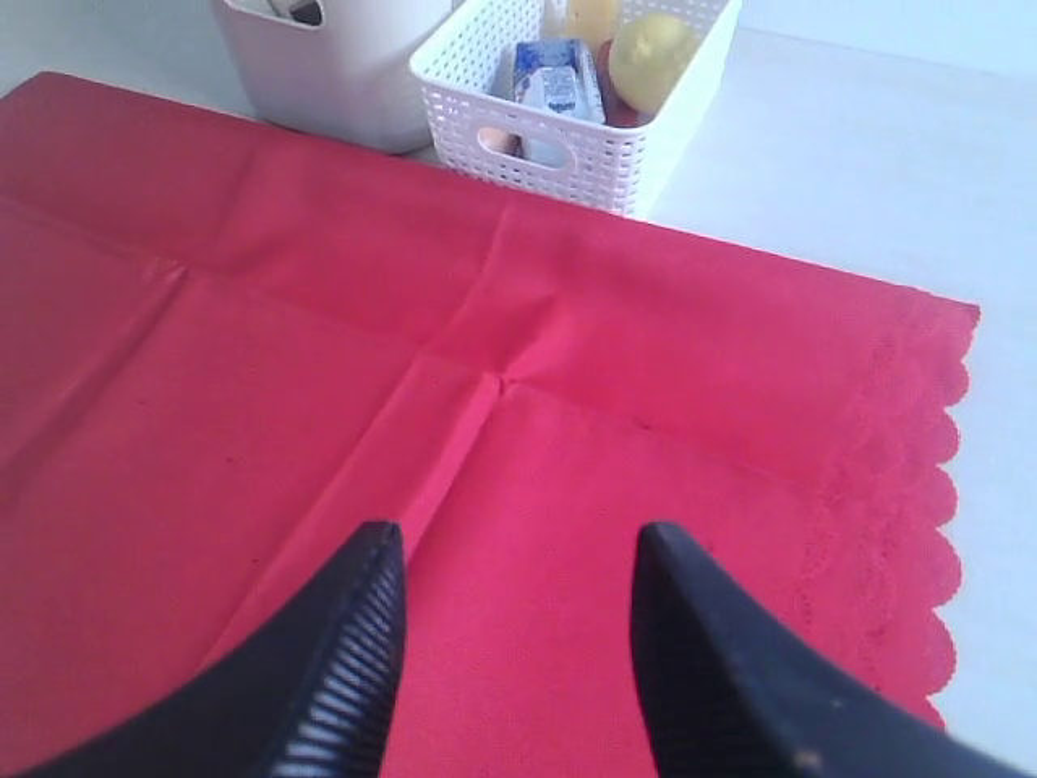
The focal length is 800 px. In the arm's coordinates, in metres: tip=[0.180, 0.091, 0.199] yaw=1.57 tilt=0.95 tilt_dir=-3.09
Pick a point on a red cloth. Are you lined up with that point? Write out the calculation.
Red cloth: at (242, 323)
Spot straight below the gripper: (546, 770)
Error right in the image ≈ -0.164 m
Error up in the image ≈ 0.221 m
Image right, in the arm's axes = (cos(yaw), sin(yaw)) = (cos(1.57), sin(1.57)) = (0.001, 1.000)
Image up, in the arm's axes = (-sin(yaw), cos(yaw)) = (-1.000, 0.001)
Move = error right × image right + error up × image up = -0.164 × (0.001, 1.000) + 0.221 × (-1.000, 0.001) = (-0.221, -0.164) m
New position = tip + move = (0.180, 0.091) + (-0.221, -0.164) = (-0.041, -0.073) m
Distance to move = √((-0.221)² + (-0.164)²) = 0.275 m
Lined up (within 0.02 m)? 0.275 ≥ 0.02, so no
